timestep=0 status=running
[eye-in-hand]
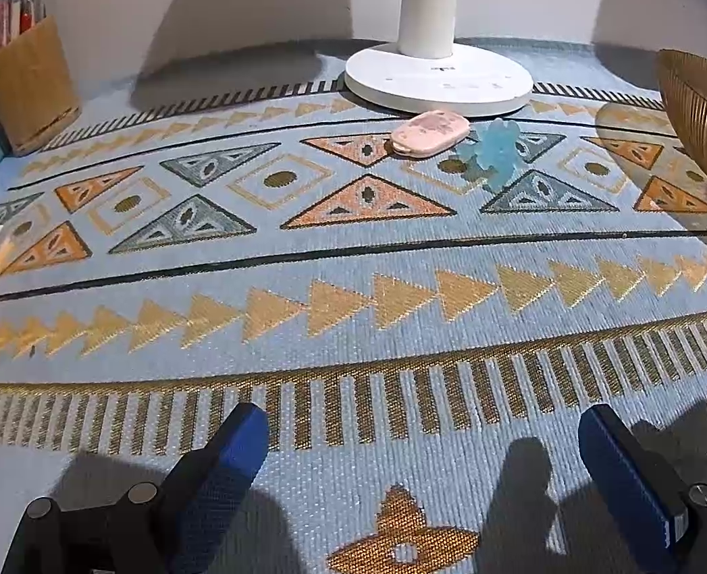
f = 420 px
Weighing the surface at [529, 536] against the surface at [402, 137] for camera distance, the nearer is the surface at [529, 536].
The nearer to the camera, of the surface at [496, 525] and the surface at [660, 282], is the surface at [496, 525].
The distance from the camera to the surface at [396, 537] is 10.7cm.
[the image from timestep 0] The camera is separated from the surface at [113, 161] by 26.9cm.
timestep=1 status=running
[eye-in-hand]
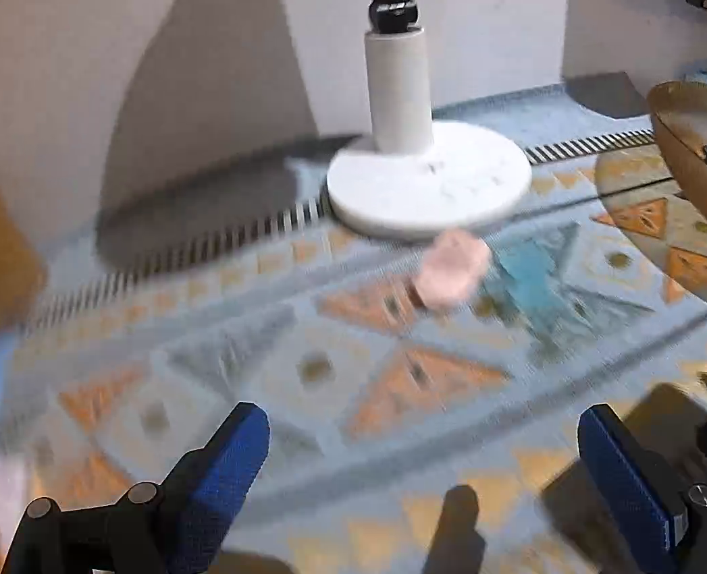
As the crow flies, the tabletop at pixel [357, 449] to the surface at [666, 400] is 15.6cm.
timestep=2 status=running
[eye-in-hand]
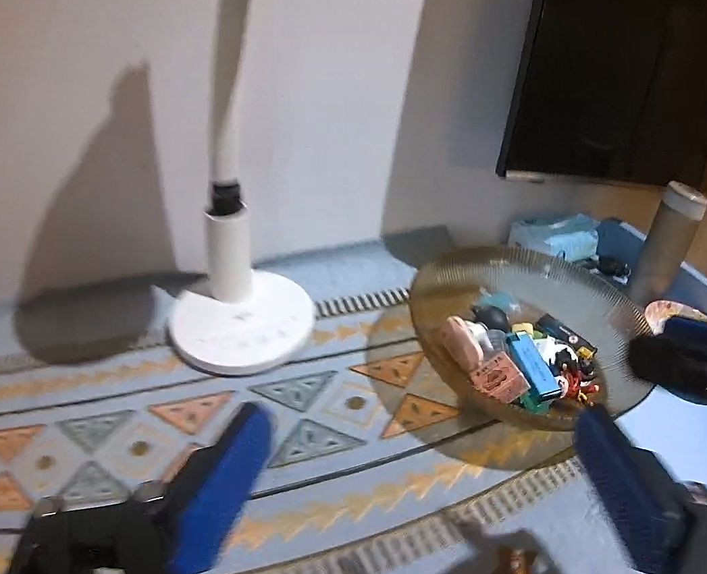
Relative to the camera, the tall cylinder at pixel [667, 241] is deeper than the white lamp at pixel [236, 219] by 7.0cm.
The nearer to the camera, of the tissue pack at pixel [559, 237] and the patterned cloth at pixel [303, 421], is the patterned cloth.
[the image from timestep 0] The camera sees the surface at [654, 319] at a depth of 15.0cm.
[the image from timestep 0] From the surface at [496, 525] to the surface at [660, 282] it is 14.4cm.
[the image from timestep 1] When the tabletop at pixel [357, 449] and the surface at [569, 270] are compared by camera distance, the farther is the surface at [569, 270].
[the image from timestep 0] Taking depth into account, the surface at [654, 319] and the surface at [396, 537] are 14.4cm apart.
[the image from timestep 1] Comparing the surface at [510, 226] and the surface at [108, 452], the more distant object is the surface at [510, 226].
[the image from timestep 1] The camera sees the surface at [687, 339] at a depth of 17.8cm.
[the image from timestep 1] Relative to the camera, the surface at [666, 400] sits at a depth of 15.9cm.
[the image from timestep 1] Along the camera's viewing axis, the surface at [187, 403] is 21.4cm out.
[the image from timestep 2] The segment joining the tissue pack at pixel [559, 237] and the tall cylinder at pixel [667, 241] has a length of 17.0cm.
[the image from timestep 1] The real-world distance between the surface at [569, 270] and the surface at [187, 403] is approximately 24.0cm.
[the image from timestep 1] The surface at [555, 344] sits 19.8cm from the camera.
